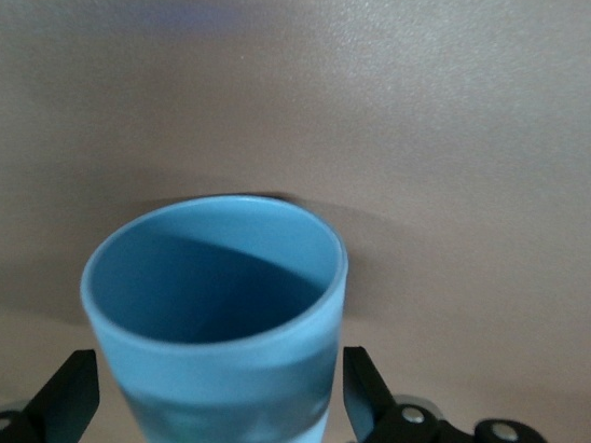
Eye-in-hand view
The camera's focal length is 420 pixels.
<question>In the wrist-mounted camera's picture, how far above or below the tool's aim does the light blue cup appear?
[a] down 2 centimeters [b] up 2 centimeters</question>
<answer>[b]</answer>
<question>Along the viewing direction, how far away is the light blue cup?
[a] 31 centimeters [b] 5 centimeters [c] 17 centimeters [d] 9 centimeters</question>
<answer>[c]</answer>
